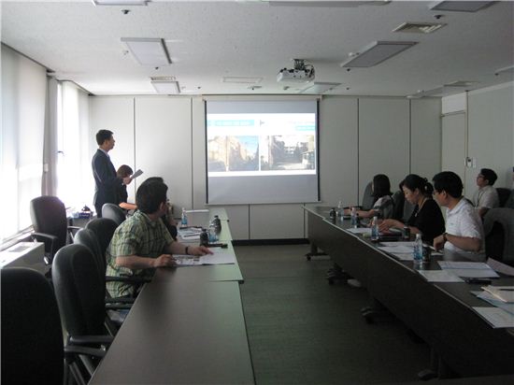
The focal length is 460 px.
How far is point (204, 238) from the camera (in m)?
3.537
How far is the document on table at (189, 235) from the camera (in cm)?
405.5
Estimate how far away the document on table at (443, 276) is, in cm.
259.0
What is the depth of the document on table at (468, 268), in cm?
270.5
